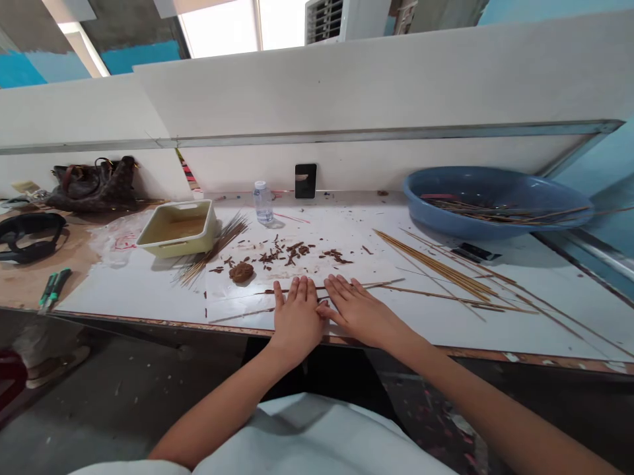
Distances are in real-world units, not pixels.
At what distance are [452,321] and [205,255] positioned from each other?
596 mm

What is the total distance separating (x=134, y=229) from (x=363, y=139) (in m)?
0.782

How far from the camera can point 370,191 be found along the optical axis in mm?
886

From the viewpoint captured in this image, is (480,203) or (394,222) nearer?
(394,222)

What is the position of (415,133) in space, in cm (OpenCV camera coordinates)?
(26.7, -39.1, 65.1)

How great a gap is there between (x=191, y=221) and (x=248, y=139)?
0.413 metres

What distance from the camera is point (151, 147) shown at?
1.941 feet

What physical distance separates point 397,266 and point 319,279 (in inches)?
7.87

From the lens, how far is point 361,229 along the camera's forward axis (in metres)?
0.681

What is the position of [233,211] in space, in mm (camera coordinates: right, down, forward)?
(-322, -132, 739)

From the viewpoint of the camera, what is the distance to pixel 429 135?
0.663m

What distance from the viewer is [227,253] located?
55.0 centimetres

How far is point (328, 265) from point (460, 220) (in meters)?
0.395

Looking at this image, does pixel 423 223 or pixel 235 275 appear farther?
pixel 423 223

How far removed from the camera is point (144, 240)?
21.25 inches

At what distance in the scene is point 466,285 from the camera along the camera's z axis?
0.548m

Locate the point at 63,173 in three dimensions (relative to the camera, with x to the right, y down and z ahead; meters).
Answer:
(-1.039, -0.353, 0.636)

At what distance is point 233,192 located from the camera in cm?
84.4

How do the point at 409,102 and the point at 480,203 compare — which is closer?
the point at 409,102

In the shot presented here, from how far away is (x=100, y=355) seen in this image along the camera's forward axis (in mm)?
988

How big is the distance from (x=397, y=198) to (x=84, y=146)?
3.887 feet
